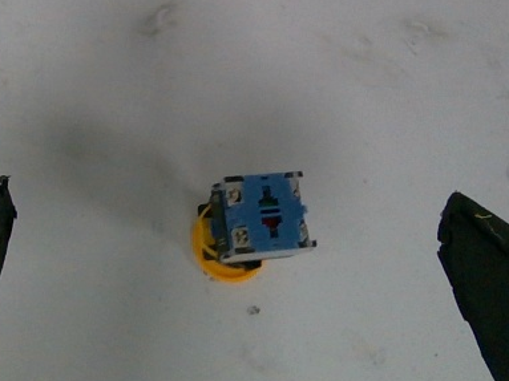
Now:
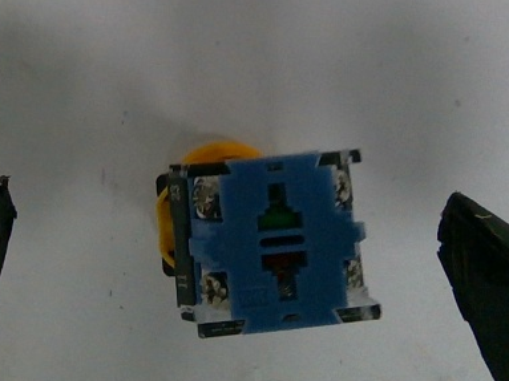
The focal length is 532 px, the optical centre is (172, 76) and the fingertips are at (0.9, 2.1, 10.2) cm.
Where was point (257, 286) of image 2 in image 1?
[260, 231]
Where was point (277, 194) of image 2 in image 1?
[266, 190]
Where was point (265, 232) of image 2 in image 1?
[262, 207]
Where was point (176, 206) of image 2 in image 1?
[215, 206]
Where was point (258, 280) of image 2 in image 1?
[260, 228]
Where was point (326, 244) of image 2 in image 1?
[290, 212]
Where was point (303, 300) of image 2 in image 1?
[281, 237]
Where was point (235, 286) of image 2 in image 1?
[250, 230]
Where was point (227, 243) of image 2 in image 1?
[246, 211]
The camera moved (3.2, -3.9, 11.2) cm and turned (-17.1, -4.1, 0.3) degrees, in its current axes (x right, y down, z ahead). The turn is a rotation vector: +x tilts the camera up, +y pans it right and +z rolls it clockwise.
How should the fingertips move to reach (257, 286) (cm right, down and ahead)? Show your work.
In image 1: (260, 231)
Lens distortion: small
Without the rotation = (260, 231) rotated by (17.1, 4.1, -0.3) degrees = (296, 68)
Disparity in y = 68 − 286 = -218 px
Pixels from centre = 68 − 76 = -8 px
Depth = (focal length × move down − pixels from centre × move ahead) ÷ disparity = (532 × (-3.9) − (-8) × 11.2) ÷ (-218) = (-2074.8 − (-89.6)) ÷ (-218) = -1985.2 ÷ (-218) = 9.1 cm
Right of the camera = (x − centre x) × depth ÷ focal length = (257 − 172) × 9.1 ÷ 532 = 1.5 cm
Down from the camera = (y − centre y) × depth ÷ focal length = (286 − 76) × 9.1 ÷ 532 = 3.6 cm
Offset = (right, down, depth) − fingertips = (1.5, 3.6, 9.1) − (0.9, 2.1, 10.2) = (0.6, 1.5, -1.1) cm
Is that point where the fingertips would close? yes
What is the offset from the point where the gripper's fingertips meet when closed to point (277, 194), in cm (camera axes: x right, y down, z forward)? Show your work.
In image 1: (266, 190)
Lens distortion: small
Without the rotation = (266, 190) rotated by (17.1, 4.1, -0.3) degrees = (304, 29)
Disparity in y = 29 − 194 = -165 px
Pixels from centre = 29 − 76 = -47 px
Depth = (focal length × move down − pixels from centre × move ahead) ÷ disparity = (532 × (-3.9) − (-47) × 11.2) ÷ (-165) = (-2074.8 − (-526.4)) ÷ (-165) = -1548.4 ÷ (-165) = 9.4 cm
Right of the camera = (x − centre x) × depth ÷ focal length = (277 − 172) × 9.4 ÷ 532 = 1.9 cm
Down from the camera = (y − centre y) × depth ÷ focal length = (194 − 76) × 9.4 ÷ 532 = 2.1 cm
Offset = (right, down, depth) − fingertips = (1.9, 2.1, 9.4) − (0.9, 2.1, 10.2) = (1.0, 0.0, -0.8) cm
Is that point where the fingertips would close? yes
